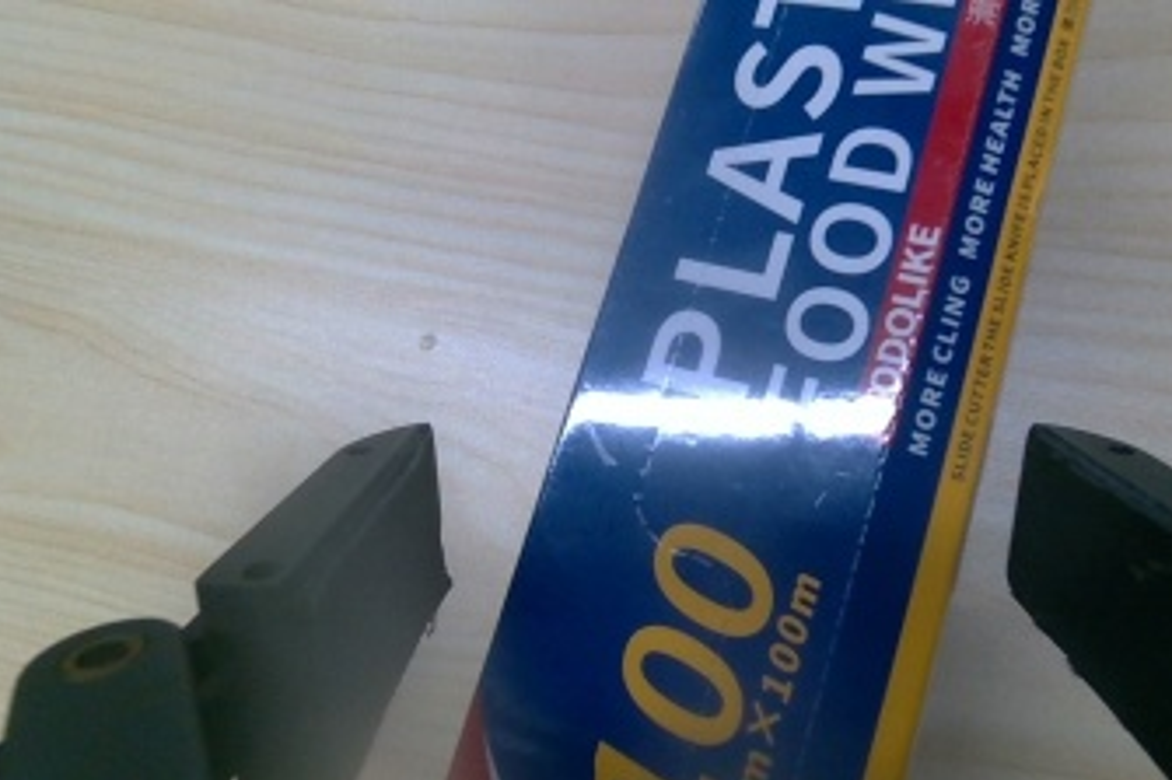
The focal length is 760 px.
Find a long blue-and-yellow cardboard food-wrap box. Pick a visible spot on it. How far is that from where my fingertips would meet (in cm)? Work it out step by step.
Where the fingertips would meet: at (716, 463), depth ≈ 11.2 cm
Long blue-and-yellow cardboard food-wrap box: at (701, 690), depth ≈ 8.6 cm
Forward = object depth - fingertip depth = 8.6 - 11.2 = -2.6 cm
Right of the fingertips ≈ -0.4 cm
Down from the fingertips ≈ 2.4 cm
Distance = √(forward² + right² + down²) = √((-2.6)² + (-0.4)² + 2.4²) = 3.6 cm
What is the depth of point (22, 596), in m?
0.159
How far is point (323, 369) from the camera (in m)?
0.159
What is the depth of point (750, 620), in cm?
8.6
